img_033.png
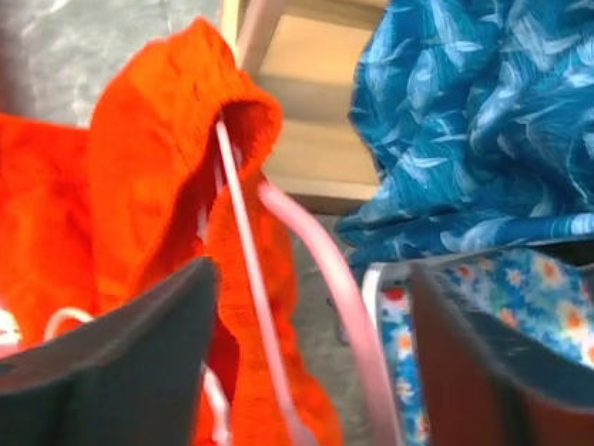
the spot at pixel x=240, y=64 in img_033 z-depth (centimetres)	48.0
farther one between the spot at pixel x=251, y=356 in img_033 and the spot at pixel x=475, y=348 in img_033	spot at pixel x=251, y=356 in img_033
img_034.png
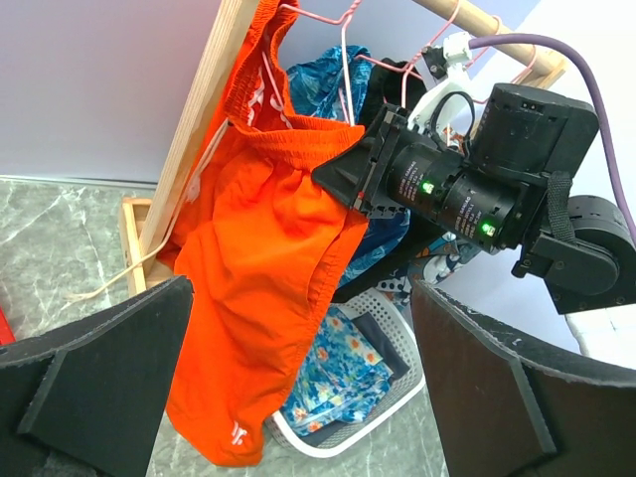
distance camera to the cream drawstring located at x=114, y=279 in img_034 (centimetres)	63.6
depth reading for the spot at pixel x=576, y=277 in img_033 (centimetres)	56.7
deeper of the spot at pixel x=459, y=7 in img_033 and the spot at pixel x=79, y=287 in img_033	spot at pixel x=459, y=7 in img_033
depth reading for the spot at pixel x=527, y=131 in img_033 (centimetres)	37.1
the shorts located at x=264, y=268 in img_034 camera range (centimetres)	44.4
